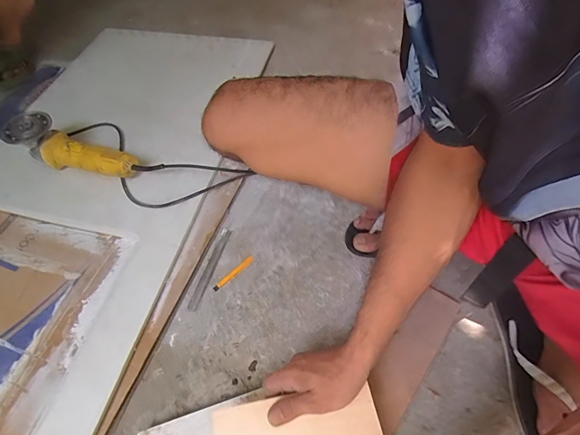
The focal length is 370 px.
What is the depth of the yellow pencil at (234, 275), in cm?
68.5
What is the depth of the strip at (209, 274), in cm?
69.5
